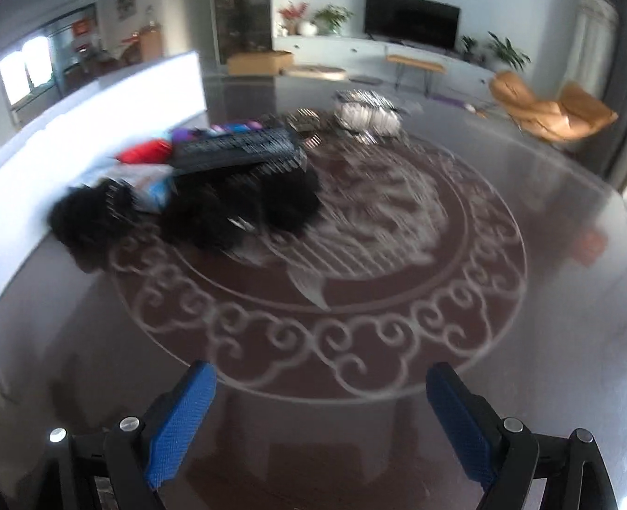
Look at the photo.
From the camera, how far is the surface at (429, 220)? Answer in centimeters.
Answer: About 20.7cm.
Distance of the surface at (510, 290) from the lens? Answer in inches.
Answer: About 6.4in from the camera.
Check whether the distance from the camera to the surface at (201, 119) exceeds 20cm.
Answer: yes
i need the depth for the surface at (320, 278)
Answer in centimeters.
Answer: The depth is 17.0cm.
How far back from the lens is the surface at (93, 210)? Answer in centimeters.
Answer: I'd say 17.3cm.
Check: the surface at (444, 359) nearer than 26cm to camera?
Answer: yes
